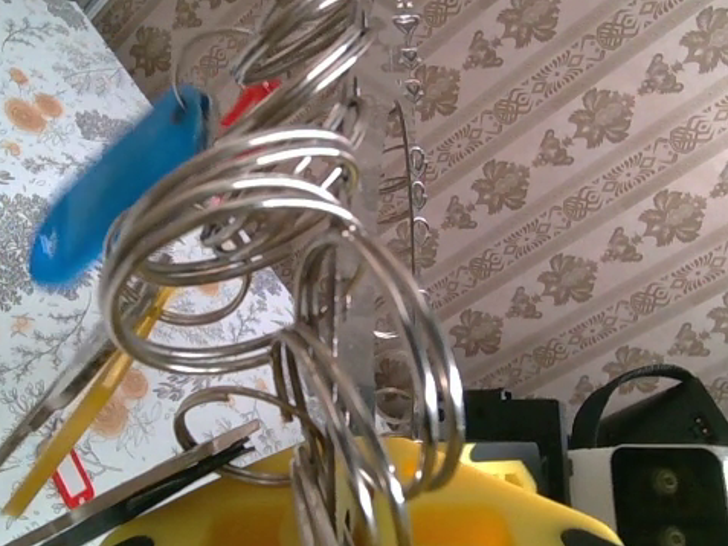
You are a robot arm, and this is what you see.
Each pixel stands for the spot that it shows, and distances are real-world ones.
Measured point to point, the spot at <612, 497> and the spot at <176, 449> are 0.38 m apart.
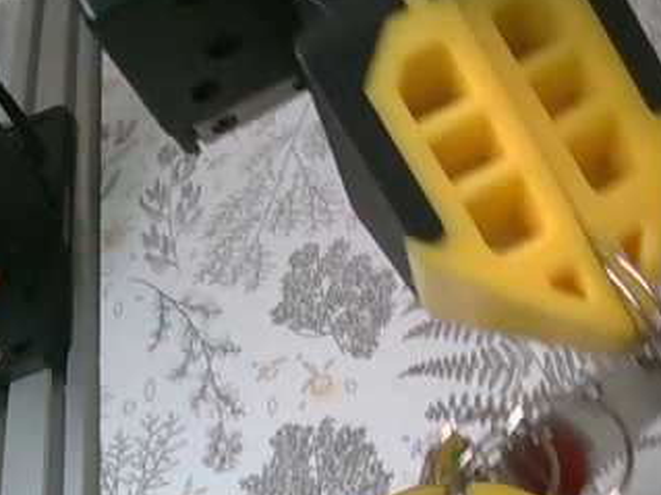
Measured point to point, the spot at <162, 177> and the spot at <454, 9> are 0.37 m apart.
